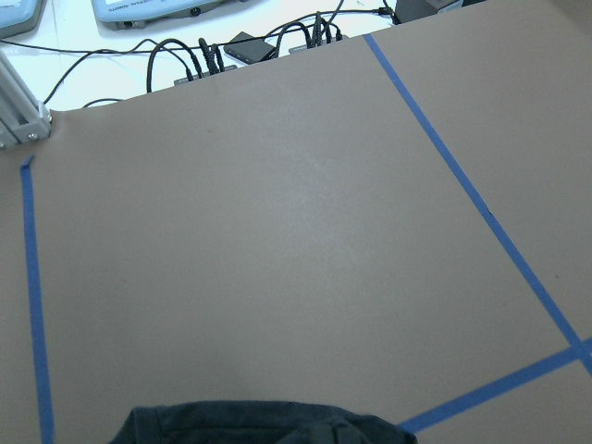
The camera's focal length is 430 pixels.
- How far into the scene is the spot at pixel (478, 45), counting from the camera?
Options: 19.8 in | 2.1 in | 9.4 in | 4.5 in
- 19.8 in
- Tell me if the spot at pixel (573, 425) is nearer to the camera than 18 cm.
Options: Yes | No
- No
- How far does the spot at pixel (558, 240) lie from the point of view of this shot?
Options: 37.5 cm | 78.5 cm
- 37.5 cm
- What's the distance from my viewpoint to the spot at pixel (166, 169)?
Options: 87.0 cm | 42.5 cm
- 42.5 cm
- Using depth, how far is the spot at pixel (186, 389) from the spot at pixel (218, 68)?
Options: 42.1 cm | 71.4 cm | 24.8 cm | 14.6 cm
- 42.1 cm
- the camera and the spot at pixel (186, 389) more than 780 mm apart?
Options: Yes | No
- No
